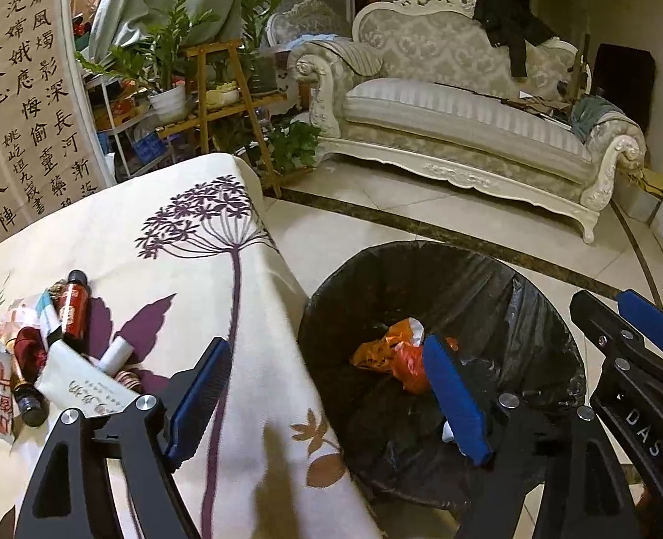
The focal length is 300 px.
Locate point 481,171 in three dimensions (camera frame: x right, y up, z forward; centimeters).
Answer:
(72.2, 46.6, 123.9)

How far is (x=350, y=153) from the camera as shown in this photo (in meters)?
1.470

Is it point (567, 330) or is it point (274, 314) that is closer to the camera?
point (274, 314)

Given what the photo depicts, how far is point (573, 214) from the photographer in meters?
1.118

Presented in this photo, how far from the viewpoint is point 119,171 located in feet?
3.212

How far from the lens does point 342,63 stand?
1.193 metres

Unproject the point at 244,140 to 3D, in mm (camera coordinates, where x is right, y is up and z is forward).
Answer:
(-389, 582, 1213)

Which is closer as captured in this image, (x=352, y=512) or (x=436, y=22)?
(x=352, y=512)

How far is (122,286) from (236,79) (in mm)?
1091

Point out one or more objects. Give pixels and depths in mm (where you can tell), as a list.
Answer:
- calligraphy screen [8, 99]
- white tube [115, 353]: 130 mm
- pale packet [86, 387]: 101 mm
- wooden stand [221, 84]: 943 mm
- dark red bottle [73, 305]: 150 mm

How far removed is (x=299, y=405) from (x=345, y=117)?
1475 millimetres

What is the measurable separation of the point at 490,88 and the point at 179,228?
190.0cm

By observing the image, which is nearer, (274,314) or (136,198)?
(274,314)

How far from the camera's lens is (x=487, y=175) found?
1.236 metres

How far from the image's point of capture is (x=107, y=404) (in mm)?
102

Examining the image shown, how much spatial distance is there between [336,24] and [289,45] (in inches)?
53.30

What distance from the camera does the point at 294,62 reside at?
1244 mm

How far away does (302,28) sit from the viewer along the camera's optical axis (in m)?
2.279
